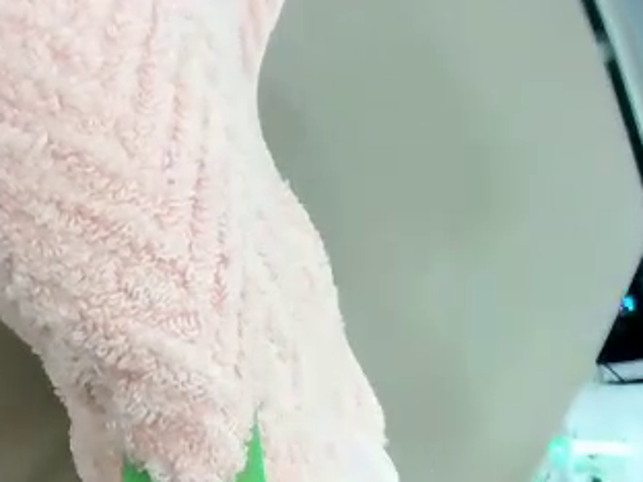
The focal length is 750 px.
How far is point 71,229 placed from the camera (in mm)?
124

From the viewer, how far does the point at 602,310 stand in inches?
29.73

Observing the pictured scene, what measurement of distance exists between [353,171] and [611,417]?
68.9 cm

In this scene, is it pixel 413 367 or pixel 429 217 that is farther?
pixel 429 217

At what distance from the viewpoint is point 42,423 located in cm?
23.1

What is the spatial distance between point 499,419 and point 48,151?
43.8 centimetres

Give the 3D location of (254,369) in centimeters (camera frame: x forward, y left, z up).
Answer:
(13.7, 1.2, -2.4)

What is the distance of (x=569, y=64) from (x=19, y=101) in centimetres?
82.9

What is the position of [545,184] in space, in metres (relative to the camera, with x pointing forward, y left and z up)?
(0.671, -0.207, 0.052)

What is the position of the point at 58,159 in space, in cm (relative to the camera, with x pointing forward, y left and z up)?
(12.6, 4.6, 1.5)

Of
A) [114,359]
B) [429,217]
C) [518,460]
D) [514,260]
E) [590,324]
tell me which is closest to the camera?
[114,359]

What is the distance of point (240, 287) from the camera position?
138 mm

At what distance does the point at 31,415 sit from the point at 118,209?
0.13m

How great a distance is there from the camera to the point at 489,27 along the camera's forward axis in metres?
0.64

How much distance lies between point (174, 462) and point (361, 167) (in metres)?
0.31

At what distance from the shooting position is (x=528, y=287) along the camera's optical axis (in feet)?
1.94

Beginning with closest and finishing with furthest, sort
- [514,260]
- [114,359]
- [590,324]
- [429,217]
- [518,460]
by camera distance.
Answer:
[114,359] → [429,217] → [518,460] → [514,260] → [590,324]

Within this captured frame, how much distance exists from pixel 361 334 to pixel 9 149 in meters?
0.28

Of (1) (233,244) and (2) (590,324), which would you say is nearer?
(1) (233,244)

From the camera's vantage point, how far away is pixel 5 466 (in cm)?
21.7

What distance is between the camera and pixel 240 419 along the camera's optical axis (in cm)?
12.8

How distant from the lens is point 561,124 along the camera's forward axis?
2.502 ft

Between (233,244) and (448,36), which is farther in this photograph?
(448,36)
